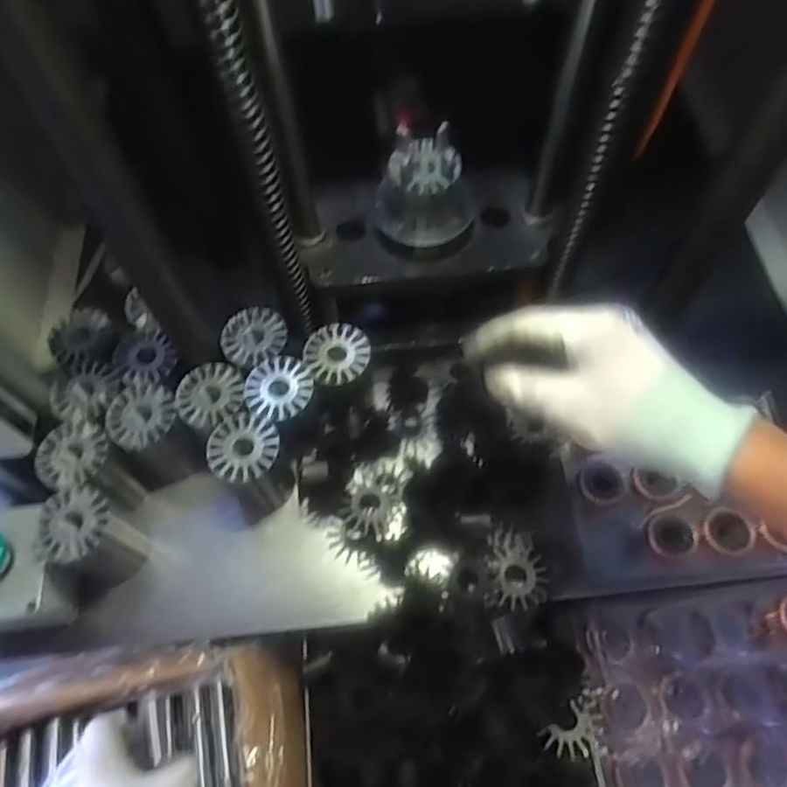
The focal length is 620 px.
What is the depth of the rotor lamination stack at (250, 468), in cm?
49.7
